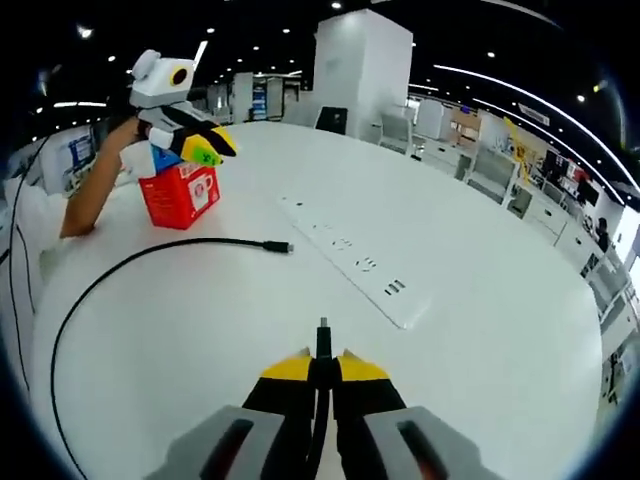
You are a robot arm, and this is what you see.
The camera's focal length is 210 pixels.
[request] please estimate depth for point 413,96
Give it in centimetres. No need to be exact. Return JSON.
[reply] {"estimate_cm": 391}
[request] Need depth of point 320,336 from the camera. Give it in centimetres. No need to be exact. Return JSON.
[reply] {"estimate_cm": 12}
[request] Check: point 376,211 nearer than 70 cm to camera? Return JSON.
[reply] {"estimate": true}
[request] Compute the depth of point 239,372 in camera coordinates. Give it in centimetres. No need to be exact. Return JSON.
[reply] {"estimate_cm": 13}
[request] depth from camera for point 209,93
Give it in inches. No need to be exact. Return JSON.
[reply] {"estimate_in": 165}
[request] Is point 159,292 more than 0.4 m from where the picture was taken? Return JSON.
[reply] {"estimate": false}
